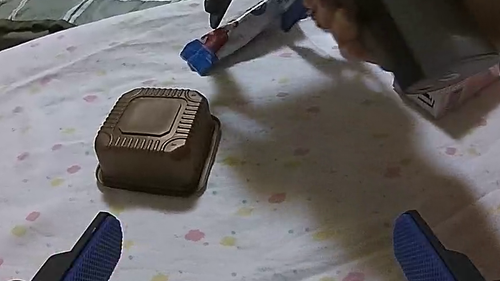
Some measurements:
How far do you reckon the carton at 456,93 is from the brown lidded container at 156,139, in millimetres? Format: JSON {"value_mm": 204}
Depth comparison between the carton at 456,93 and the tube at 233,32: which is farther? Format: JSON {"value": "tube"}
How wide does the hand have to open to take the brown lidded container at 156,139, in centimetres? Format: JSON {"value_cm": 7.4}
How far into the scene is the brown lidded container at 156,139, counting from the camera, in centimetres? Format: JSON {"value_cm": 18.0}
